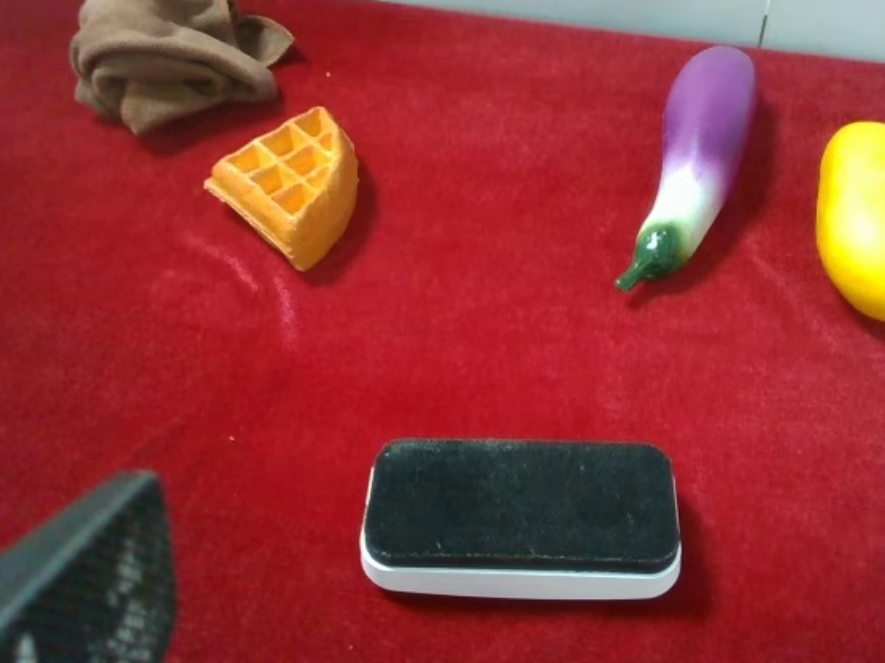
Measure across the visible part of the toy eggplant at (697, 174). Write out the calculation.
Physical size ≈ 3.7 cm
Edges: (663, 165), (731, 183)
Size in pixels = √((731 − 663)² + (183 − 165)²) = 70 px
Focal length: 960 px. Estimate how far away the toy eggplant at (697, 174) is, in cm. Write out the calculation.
Distance from the camera = focal length × physical size ÷ size in pixels = 960 × 3.7 ÷ 70 = 50.7 cm
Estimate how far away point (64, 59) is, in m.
0.649
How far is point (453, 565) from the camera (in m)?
0.380
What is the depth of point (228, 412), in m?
0.460
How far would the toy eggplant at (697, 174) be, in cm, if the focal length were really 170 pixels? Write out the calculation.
Distance from the camera = focal length × physical size ÷ size in pixels = 170 × 3.7 ÷ 70 = 9.0 cm
